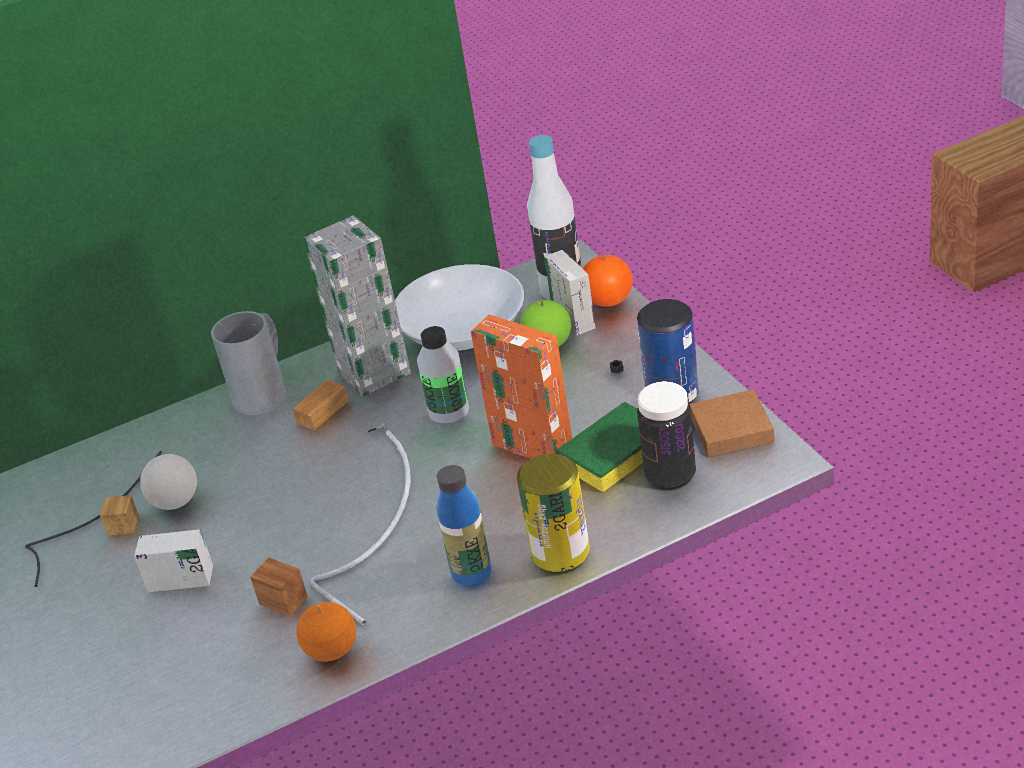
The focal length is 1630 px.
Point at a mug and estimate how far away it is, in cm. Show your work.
Pixel: (250, 361)
Endpoints: (237, 312), (268, 411)
Apparent size = √((268 - 237)² + (411 - 312)²) = 104 px
Actual size ≈ 13.3 cm
Distance from the camera = focal length × actual size / apparent size = 1630 × 13.3 / 104 = 208.5 cm
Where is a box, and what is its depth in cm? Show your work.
Pixel: (570, 290)
Endpoints: (563, 250), (576, 334)
Apparent size = √((576 - 563)² + (334 - 250)²) = 85 px
Actual size ≈ 10.9 cm
Distance from the camera = focal length × actual size / apparent size = 1630 × 10.9 / 85 = 209.0 cm
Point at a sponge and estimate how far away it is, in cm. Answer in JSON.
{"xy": [607, 448], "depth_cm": 190.3}
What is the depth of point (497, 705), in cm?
253.9
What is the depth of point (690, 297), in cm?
332.0
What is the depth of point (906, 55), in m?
3.989
